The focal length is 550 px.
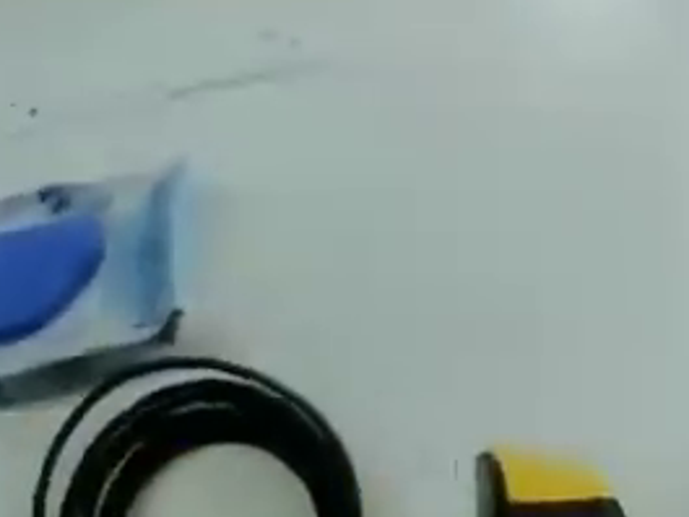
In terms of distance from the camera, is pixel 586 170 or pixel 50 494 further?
pixel 586 170

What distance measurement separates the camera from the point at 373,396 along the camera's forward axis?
0.638 ft

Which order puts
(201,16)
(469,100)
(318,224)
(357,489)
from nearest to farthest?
(357,489) < (318,224) < (469,100) < (201,16)

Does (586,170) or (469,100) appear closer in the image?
(586,170)

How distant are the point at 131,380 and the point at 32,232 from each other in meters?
0.11

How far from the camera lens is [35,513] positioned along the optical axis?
0.16m

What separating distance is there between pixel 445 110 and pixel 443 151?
1.41 inches

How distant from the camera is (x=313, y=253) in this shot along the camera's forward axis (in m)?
0.24

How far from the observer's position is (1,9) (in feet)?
1.86

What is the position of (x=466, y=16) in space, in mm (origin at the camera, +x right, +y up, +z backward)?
(96, 171, -369)

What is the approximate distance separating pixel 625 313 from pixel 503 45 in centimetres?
20.9

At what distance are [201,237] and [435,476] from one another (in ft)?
0.50

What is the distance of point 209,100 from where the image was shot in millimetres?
331

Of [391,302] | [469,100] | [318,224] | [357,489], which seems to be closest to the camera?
[357,489]

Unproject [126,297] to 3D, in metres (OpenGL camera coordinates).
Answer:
(-0.092, -0.017, -0.221)

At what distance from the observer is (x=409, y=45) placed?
0.35m

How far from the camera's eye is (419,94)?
310 millimetres

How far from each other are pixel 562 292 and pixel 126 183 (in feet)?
0.73

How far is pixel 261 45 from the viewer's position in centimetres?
37.1

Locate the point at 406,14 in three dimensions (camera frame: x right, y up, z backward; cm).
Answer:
(5.3, 17.8, -38.0)

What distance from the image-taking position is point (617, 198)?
0.24m

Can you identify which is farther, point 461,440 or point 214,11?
point 214,11
